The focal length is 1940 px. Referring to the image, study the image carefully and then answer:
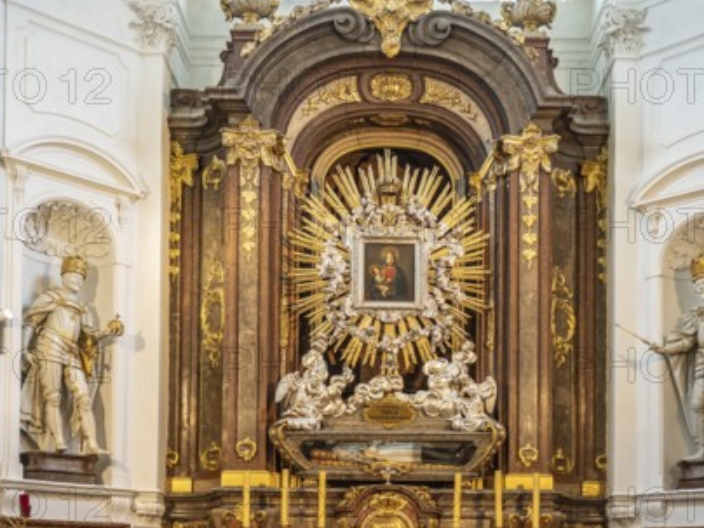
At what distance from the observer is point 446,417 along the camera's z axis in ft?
72.7

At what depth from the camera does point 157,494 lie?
22.1 m

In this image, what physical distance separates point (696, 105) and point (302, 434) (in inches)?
230

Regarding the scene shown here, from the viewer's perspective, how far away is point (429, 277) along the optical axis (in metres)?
22.9

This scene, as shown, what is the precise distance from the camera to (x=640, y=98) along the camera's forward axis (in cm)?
2263

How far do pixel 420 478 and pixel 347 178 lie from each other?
4.02 metres

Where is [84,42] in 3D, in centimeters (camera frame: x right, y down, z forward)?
(-305, -252, 2224)

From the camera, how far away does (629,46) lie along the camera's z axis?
22732 mm

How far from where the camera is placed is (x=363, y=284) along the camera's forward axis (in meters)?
22.8

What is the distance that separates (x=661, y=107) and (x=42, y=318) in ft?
24.5

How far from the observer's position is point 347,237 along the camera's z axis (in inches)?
907

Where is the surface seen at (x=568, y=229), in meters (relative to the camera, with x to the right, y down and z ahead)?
(2.57, -0.41, 22.95)

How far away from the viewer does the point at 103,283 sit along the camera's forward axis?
22.5m

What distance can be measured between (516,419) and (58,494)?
5194mm

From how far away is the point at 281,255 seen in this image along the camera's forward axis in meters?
22.8

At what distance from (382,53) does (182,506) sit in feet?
18.9

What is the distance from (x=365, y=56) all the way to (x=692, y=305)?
4.81 meters

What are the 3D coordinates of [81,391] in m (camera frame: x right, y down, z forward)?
(-2.98, 1.40, 21.43)
